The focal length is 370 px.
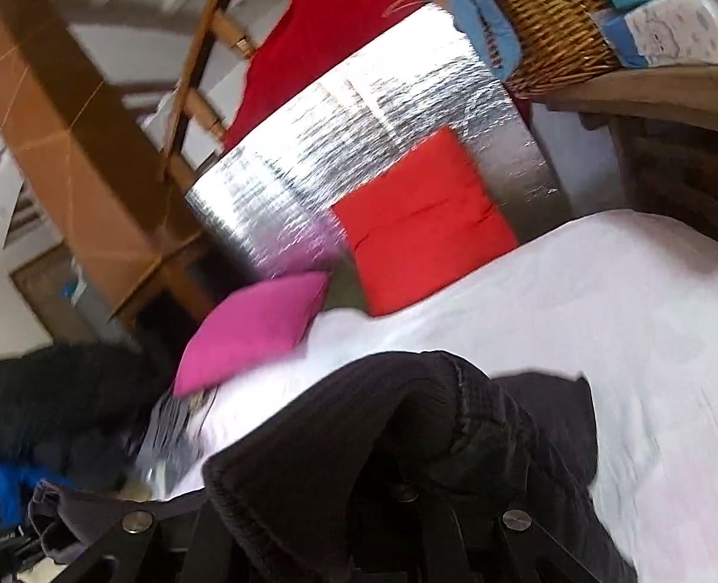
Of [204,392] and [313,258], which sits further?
[313,258]

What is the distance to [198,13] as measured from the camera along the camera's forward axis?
8.683 ft

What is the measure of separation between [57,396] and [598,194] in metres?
1.596

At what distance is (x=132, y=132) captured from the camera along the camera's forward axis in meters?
1.118

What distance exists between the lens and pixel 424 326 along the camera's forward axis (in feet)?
2.326

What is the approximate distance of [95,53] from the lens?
6.790ft

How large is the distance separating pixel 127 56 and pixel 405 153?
3.183 m

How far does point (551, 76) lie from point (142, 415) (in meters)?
1.205

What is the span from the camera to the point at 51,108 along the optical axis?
0.812 metres

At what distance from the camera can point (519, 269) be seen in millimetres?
677

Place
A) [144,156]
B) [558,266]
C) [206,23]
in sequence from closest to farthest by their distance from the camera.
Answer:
1. [558,266]
2. [206,23]
3. [144,156]

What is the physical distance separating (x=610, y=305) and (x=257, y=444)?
0.532m

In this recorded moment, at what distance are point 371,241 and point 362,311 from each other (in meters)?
0.191

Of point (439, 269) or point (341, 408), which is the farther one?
point (439, 269)

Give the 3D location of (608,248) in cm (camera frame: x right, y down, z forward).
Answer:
(44.8, -8.5, 54.7)

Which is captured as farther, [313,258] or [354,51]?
[313,258]

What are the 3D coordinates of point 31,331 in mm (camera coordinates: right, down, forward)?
(-3713, 382, 2956)

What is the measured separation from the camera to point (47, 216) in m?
1.009

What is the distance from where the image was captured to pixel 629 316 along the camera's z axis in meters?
0.398

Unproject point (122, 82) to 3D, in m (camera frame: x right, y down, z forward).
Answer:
(-2.189, -2.102, 2.597)

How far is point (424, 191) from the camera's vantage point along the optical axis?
0.919 meters

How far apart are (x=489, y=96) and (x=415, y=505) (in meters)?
1.025

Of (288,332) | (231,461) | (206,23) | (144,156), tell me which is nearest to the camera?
(231,461)
